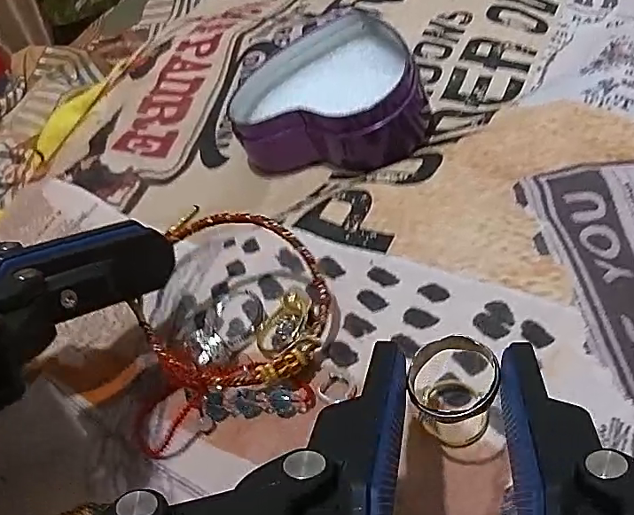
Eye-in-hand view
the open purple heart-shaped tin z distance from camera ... 26.0 cm
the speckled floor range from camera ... no speckled floor in view
